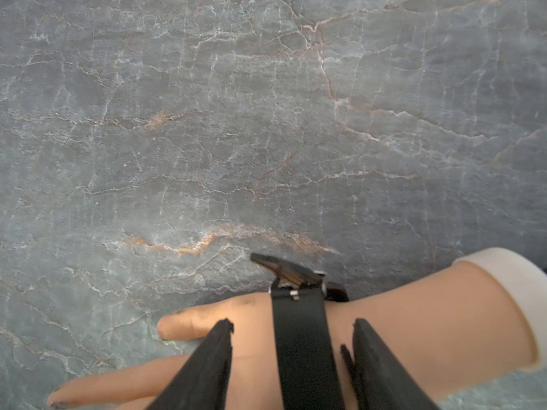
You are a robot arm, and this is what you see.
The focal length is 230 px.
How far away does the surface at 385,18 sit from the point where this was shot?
17.0 centimeters
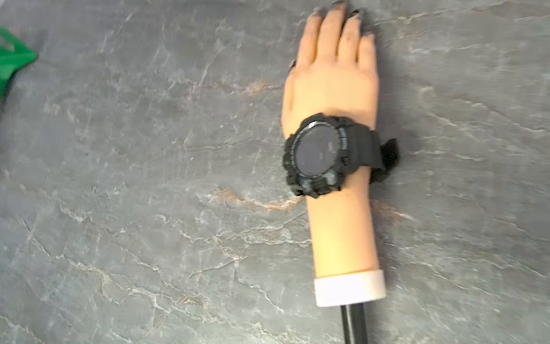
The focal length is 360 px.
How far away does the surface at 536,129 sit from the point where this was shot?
24.1 centimeters
